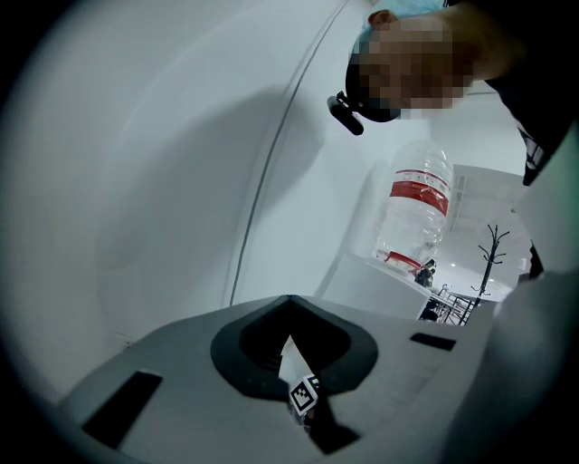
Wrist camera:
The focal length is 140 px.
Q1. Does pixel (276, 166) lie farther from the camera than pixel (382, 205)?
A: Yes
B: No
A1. B

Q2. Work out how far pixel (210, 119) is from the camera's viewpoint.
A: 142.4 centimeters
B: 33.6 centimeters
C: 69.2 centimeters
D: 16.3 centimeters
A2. D

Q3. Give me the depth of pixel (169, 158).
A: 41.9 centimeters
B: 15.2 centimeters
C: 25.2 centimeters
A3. B

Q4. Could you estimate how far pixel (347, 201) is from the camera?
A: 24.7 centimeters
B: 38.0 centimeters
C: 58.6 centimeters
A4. B

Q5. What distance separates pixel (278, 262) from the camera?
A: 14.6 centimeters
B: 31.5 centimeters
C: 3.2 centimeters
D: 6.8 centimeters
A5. B

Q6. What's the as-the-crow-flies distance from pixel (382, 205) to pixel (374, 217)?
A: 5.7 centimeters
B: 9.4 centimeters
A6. A

